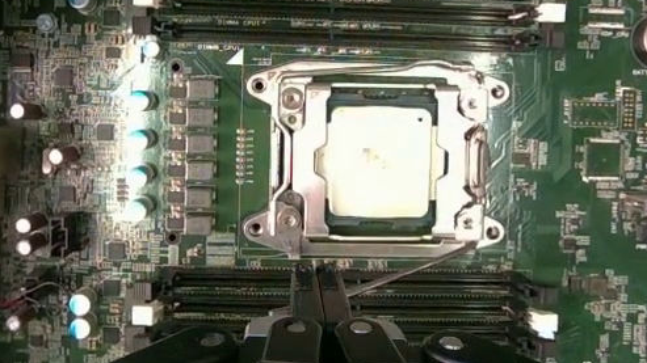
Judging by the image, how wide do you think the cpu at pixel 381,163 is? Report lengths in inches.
1.7 inches, roughly.

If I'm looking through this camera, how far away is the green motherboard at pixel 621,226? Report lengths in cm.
Around 21.2 centimeters.

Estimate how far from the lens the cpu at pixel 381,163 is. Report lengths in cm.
20.0 centimeters or so.

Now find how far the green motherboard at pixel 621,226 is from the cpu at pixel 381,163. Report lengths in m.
It's about 0.106 meters.

